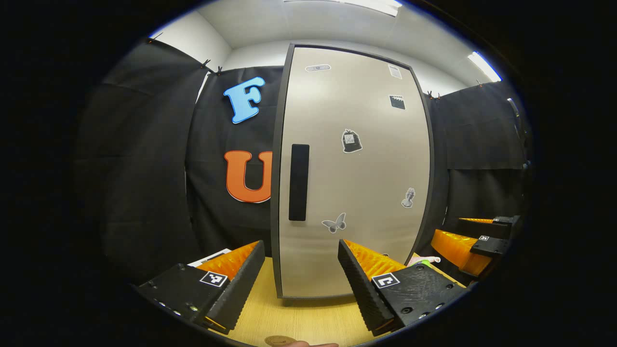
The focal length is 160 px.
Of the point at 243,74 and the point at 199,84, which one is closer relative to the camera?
the point at 199,84

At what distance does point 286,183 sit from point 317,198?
6.5cm

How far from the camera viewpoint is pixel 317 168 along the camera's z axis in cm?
27.8

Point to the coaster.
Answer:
(279, 341)

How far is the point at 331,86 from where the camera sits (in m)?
0.273

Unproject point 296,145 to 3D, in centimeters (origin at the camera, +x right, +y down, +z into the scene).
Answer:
(-1.9, -6.2, 27.1)

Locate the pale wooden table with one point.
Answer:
(299, 320)

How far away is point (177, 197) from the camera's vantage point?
56.7 centimetres

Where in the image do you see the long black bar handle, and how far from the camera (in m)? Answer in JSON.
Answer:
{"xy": [299, 182], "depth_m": 0.273}

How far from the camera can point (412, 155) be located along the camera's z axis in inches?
11.35

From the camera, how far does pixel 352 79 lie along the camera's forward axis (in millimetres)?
274

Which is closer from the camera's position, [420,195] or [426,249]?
[420,195]

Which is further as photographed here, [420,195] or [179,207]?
[179,207]

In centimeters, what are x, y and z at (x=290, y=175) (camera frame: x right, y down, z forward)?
(-2.9, -0.2, 27.2)

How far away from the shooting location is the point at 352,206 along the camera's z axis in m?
0.284

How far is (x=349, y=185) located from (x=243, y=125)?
67.4cm

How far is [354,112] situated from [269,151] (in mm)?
518

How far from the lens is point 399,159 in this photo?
0.939ft

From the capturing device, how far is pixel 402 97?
282mm

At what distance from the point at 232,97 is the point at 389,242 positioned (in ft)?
3.347
